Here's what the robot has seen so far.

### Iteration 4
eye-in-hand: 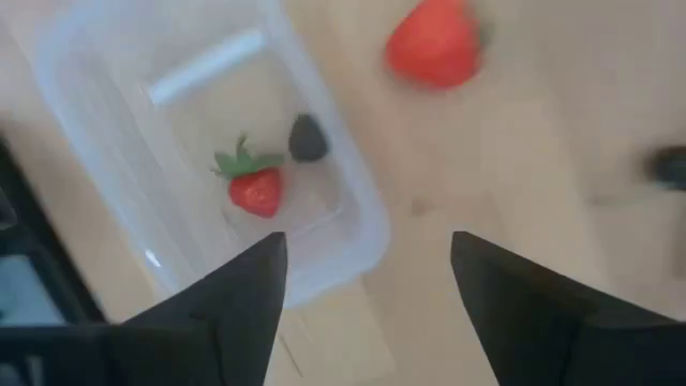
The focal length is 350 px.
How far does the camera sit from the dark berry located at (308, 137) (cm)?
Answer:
Somewhere near 19.7 centimeters.
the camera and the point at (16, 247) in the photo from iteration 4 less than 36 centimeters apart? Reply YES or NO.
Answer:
YES
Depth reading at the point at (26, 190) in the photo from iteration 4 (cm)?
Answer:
Around 23.4 centimeters.

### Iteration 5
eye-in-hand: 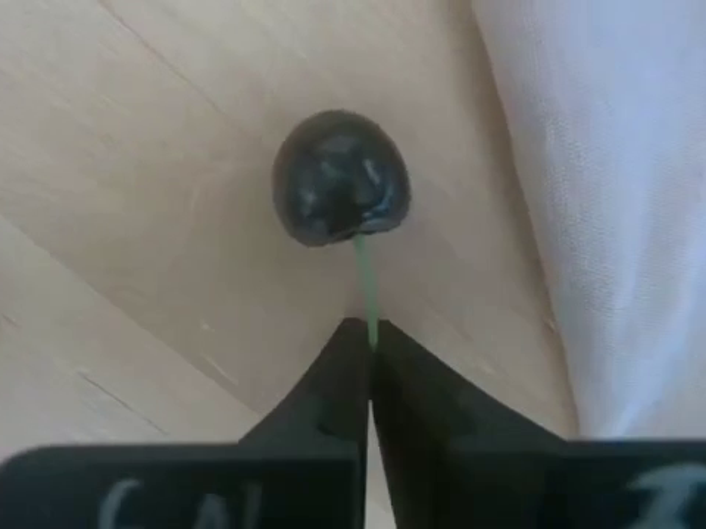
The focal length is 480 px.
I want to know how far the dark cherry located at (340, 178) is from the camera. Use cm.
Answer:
8.5 centimeters or so.
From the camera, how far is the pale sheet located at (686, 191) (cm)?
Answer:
Roughly 9.9 centimeters.
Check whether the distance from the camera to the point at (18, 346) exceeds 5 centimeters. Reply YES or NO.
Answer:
YES
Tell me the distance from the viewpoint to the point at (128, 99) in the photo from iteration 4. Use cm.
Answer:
Roughly 21.8 centimeters.
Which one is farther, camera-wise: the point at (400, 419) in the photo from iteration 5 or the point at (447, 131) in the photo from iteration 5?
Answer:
The farther one is the point at (447, 131) in the photo from iteration 5.
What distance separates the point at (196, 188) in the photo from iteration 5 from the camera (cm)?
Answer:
I'd estimate 9.7 centimeters.
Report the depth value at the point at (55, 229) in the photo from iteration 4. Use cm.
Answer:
24.0 centimeters or so.
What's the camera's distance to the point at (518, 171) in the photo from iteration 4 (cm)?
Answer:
The camera is 20.3 centimeters from the point at (518, 171) in the photo from iteration 4.
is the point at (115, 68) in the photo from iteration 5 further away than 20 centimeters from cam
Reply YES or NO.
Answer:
NO
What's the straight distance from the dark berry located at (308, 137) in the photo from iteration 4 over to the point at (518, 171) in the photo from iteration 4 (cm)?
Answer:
Estimated: 12.3 centimeters.
